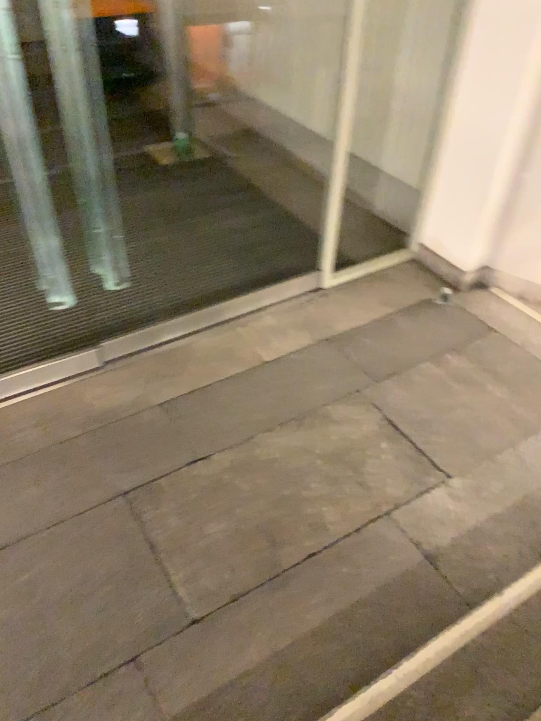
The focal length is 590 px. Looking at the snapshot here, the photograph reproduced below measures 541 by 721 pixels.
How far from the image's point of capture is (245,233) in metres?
3.68

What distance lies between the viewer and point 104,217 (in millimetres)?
2330

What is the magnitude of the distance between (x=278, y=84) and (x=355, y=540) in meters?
3.44

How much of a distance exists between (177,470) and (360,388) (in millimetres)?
894

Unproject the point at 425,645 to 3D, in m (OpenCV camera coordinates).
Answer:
(0.43, 0.81, 1.65)

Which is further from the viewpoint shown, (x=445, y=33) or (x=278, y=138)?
(x=278, y=138)

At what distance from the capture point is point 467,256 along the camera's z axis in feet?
10.7

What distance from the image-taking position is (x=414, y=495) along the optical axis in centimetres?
221

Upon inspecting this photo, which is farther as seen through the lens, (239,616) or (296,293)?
(296,293)

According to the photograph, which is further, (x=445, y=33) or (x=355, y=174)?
(x=355, y=174)

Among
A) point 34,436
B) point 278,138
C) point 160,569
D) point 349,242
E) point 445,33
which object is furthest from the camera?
point 278,138

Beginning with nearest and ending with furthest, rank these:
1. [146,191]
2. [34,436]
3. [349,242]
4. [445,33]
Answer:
[34,436] → [445,33] → [349,242] → [146,191]

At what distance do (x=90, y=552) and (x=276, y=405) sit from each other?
95 cm

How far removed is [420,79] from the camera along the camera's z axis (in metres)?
3.29

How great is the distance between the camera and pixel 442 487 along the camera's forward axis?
2.25 m

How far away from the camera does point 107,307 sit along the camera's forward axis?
3.06 meters

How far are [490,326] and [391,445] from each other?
103 cm

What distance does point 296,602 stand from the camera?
1.87 meters

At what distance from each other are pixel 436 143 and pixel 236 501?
6.71 feet

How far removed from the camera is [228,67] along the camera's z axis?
450cm

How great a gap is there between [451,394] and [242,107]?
3.20 metres

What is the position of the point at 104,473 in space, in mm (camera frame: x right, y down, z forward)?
(-624, 455, 2246)

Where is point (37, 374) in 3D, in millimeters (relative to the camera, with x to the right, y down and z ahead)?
(-1015, 95, 2590)
